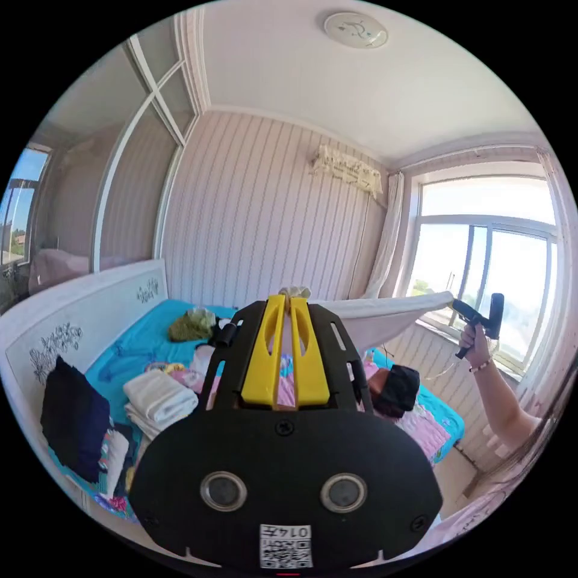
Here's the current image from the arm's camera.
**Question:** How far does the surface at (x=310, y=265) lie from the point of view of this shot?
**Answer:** 2.22 meters

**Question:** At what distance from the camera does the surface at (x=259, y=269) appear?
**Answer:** 2.05 meters

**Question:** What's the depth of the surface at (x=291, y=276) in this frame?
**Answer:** 2.20 meters

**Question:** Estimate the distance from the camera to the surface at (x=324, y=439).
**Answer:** 0.04 meters

